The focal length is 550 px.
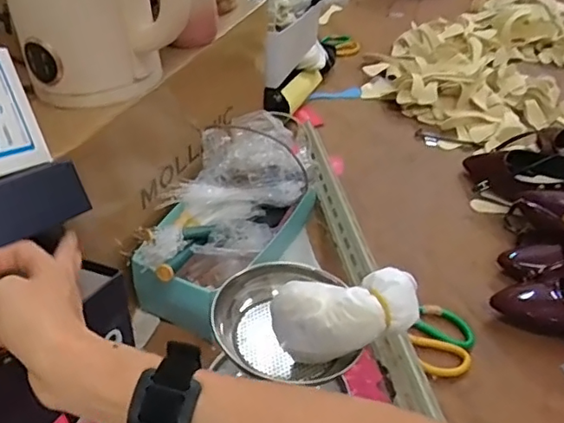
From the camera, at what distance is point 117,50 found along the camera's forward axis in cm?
57.4

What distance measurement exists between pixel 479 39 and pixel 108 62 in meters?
1.130

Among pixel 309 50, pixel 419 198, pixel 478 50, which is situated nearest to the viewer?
pixel 419 198

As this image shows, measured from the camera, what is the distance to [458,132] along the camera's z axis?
1.140 metres

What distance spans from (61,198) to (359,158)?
66.7 centimetres

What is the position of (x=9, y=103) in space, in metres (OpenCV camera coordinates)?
(-0.234, -0.093, 0.464)

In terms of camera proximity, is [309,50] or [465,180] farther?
[309,50]

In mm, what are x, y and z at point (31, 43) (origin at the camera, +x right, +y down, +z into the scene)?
(-263, -176, 567)

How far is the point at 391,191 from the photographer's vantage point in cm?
95.4

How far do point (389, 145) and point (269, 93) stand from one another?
0.260 meters

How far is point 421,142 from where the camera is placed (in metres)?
1.093

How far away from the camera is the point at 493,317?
764 mm

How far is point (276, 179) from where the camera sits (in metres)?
0.752

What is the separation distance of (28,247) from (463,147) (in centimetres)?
89.0

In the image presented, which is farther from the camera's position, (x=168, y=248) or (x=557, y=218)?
(x=557, y=218)

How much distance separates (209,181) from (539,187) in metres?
0.531

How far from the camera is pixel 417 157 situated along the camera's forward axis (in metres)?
1.051

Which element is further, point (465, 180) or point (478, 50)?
point (478, 50)

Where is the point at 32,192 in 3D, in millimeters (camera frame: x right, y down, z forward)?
(-210, -16, 453)

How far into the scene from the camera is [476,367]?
0.711 metres

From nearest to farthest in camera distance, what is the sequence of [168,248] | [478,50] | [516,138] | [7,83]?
1. [7,83]
2. [168,248]
3. [516,138]
4. [478,50]

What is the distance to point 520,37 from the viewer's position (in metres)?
1.478

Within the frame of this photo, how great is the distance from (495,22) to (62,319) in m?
1.541
